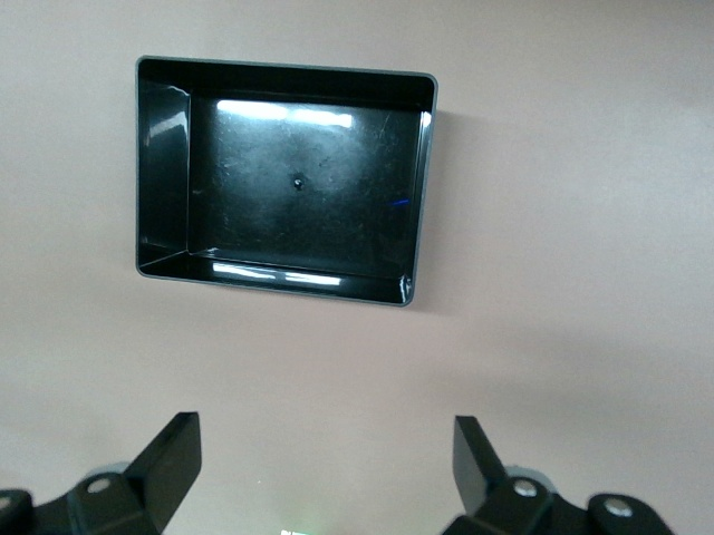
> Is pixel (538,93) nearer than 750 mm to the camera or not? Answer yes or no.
yes
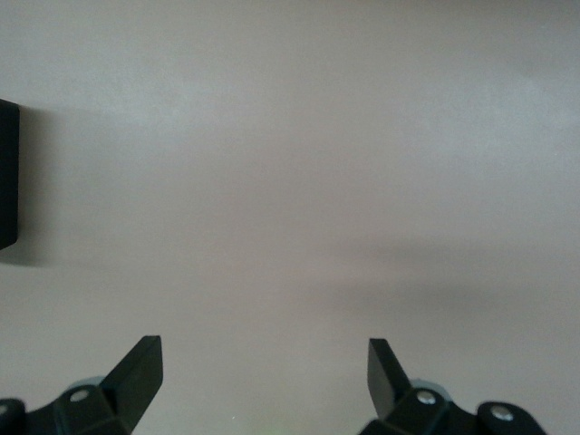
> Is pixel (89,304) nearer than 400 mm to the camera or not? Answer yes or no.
no
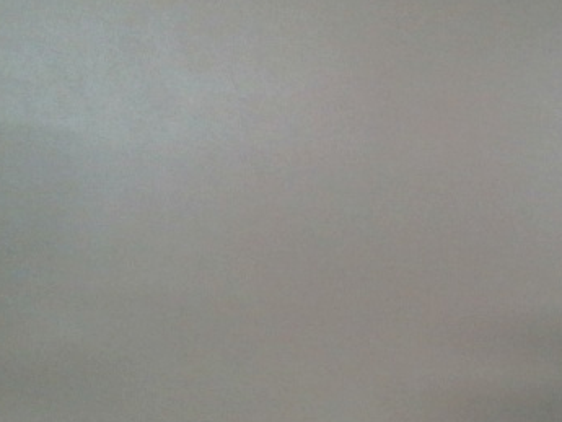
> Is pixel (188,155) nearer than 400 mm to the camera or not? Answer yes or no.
no
